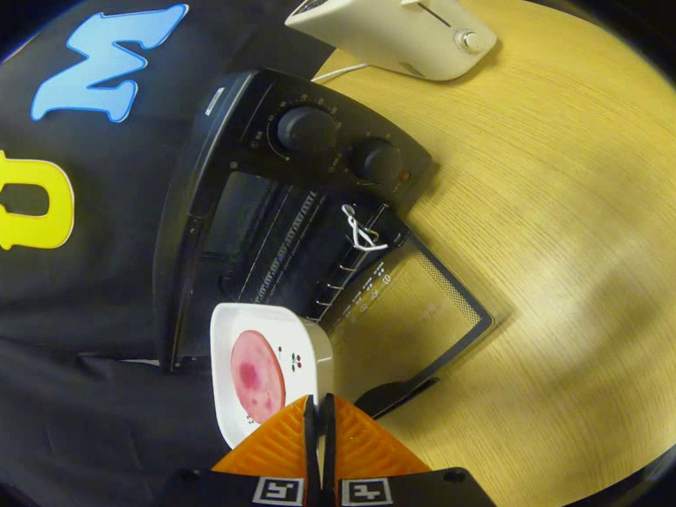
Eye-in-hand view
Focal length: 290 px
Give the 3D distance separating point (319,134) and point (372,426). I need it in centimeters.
Roughly 18.3 centimeters in a straight line.

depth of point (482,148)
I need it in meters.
I'd estimate 0.216 meters.

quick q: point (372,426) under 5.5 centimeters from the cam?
No

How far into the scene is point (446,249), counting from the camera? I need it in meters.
The depth is 0.232 meters.

